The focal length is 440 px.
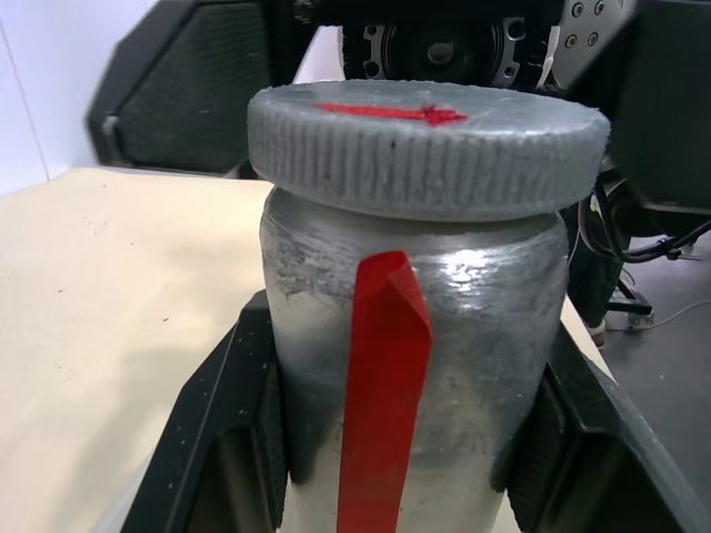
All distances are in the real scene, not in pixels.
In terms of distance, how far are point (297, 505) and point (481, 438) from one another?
0.037 metres

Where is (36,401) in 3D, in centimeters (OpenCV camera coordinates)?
(-22.0, 9.2, 29.8)

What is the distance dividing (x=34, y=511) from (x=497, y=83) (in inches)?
11.67

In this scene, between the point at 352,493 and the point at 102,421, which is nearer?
the point at 352,493

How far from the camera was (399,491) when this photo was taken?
62mm

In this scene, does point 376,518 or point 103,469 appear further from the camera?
point 103,469

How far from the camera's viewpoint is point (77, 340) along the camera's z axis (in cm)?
35.7

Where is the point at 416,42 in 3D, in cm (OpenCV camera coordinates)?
(1.5, -5.6, 10.8)

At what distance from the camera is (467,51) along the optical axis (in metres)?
0.113

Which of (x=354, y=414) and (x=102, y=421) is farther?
(x=102, y=421)

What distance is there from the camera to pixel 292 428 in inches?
2.72

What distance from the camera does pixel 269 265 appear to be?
6.3cm

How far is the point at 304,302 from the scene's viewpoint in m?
0.059

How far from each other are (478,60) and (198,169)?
8.2cm

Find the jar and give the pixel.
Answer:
(411, 334)

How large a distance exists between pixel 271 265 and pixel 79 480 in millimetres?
263

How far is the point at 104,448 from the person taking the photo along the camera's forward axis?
265mm

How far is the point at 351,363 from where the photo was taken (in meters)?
0.056
